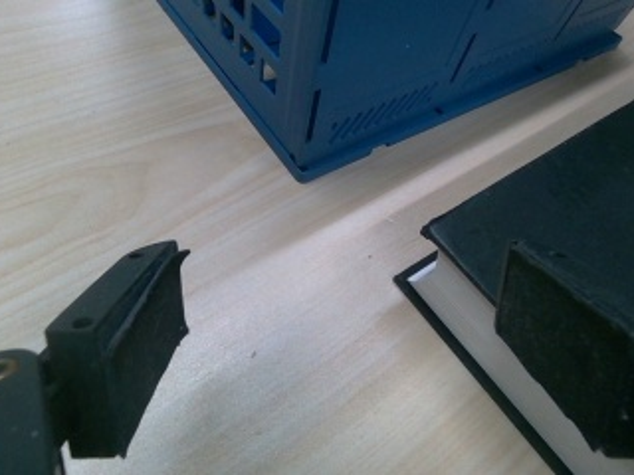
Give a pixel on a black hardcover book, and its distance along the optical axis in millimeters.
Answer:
(609, 179), 163 millimeters

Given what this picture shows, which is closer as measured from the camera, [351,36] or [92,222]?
[351,36]

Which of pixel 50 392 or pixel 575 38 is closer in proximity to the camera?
pixel 50 392

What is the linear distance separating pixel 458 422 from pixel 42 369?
128mm

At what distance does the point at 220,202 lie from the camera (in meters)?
0.175

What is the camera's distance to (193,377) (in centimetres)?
13.8

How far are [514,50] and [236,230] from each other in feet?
0.547

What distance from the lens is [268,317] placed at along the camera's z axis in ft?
0.501

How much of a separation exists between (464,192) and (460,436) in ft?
0.344

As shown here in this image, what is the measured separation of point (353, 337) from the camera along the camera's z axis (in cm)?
15.4

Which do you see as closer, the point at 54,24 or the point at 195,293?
the point at 195,293

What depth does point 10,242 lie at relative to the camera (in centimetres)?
15.0

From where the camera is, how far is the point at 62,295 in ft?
0.472

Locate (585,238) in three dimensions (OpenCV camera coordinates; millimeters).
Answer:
(89, 0, 146)

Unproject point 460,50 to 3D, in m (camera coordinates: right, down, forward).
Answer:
(0.061, -0.080, 0.186)

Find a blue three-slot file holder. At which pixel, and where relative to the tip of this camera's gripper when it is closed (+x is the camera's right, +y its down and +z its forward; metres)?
[403, 68], offset (0.029, -0.074, 0.057)

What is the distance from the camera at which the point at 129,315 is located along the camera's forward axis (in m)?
0.071

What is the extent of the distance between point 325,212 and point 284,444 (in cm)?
9.0

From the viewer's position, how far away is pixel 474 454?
140mm
